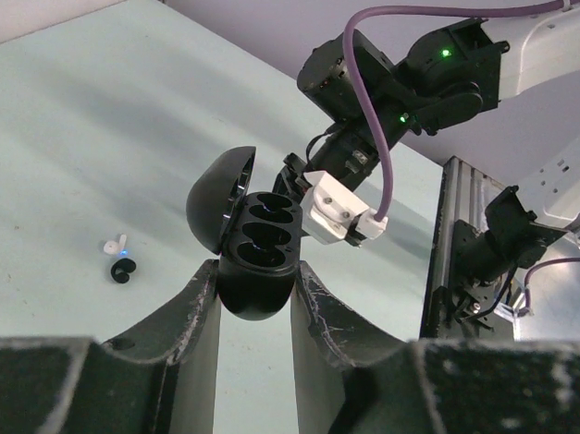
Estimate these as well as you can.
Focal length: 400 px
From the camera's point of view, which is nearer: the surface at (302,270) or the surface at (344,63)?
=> the surface at (302,270)
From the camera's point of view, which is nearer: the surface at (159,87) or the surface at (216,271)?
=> the surface at (216,271)
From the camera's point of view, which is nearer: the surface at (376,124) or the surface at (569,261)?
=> the surface at (376,124)
